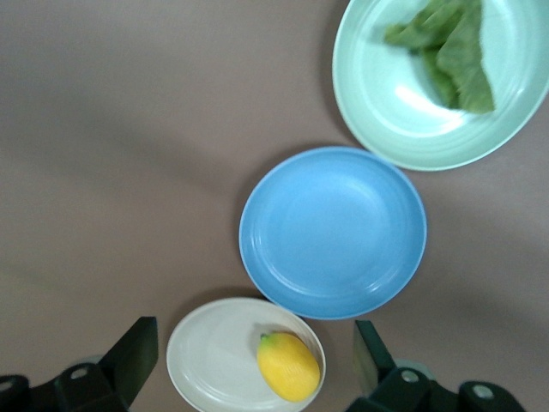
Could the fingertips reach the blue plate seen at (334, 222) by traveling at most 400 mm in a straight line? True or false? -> true
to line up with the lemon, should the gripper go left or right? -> right
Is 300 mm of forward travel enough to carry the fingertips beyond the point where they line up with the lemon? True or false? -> true
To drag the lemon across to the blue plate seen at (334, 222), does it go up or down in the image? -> up
